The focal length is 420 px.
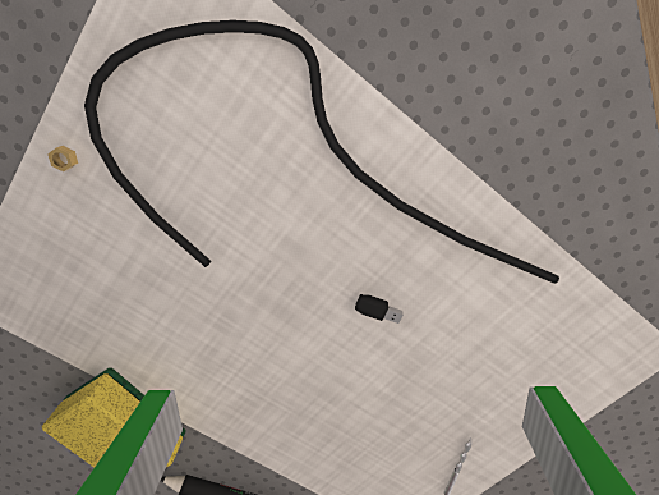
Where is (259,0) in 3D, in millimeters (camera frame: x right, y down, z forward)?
(-37, -131, 219)

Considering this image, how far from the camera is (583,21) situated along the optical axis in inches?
8.44

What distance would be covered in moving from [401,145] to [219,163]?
112mm

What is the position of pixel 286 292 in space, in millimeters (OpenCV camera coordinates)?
(-30, 31, 298)

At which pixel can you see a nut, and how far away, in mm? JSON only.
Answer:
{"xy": [56, 160], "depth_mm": 260}

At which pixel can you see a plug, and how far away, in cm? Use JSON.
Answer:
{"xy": [377, 308], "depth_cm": 28.9}

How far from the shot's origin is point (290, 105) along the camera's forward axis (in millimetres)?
242

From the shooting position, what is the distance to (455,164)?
25.2 cm

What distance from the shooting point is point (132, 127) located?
0.828 feet

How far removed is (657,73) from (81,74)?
1298 millimetres

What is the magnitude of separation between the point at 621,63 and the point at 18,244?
0.392 m

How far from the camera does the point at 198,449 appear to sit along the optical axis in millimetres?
375

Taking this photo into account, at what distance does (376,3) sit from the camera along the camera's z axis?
0.216m

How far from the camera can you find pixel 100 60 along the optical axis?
237mm

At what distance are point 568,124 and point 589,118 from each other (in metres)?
0.012

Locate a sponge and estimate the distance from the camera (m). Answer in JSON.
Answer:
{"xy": [96, 416], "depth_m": 0.315}

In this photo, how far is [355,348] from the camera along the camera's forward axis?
0.317m
